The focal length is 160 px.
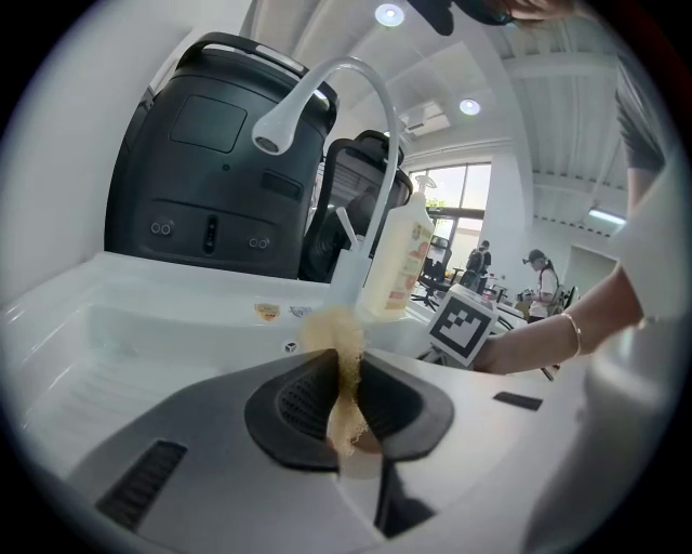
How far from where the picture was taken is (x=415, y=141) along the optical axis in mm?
4582

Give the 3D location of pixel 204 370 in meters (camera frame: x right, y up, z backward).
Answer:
(-0.171, -0.124, -0.146)

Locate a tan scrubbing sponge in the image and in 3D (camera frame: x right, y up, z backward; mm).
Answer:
(344, 347), at (1, -48, -96)

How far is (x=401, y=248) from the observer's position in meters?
0.290

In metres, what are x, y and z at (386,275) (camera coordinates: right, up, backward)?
(0.082, -0.008, -0.302)

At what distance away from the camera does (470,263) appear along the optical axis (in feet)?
8.587

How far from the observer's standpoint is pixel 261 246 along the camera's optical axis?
0.396 m

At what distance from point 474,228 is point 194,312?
5.425 meters

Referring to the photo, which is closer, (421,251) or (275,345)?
(275,345)

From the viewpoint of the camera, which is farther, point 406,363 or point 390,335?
point 390,335

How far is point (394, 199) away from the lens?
777 mm

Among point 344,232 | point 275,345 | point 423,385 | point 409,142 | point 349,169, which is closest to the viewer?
point 423,385

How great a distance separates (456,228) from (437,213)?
0.869m

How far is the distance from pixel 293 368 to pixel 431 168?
6.871 meters

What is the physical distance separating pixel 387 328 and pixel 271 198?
412 mm

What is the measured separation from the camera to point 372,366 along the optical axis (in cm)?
7.9

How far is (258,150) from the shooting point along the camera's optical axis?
31.4cm

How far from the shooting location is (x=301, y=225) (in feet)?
1.574
